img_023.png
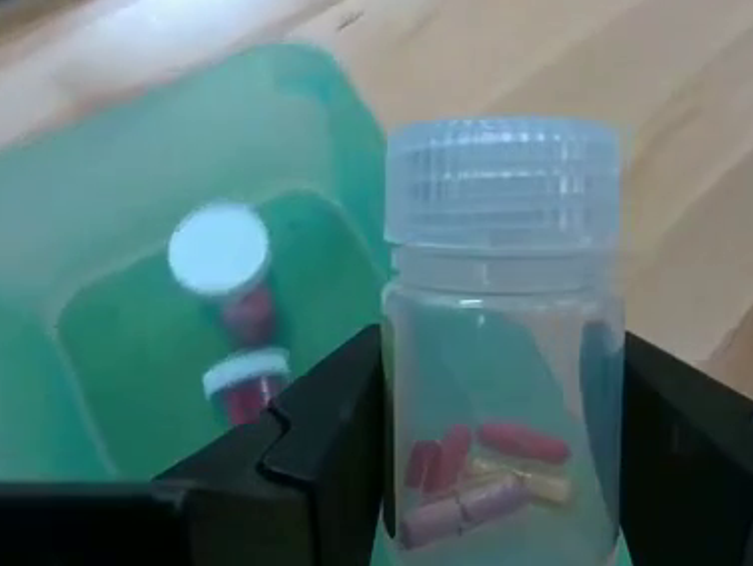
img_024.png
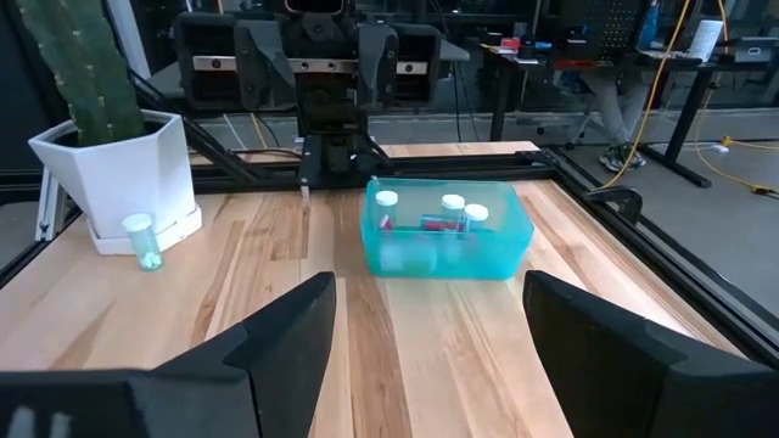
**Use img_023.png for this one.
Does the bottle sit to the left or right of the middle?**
right

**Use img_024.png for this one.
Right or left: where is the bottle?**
left

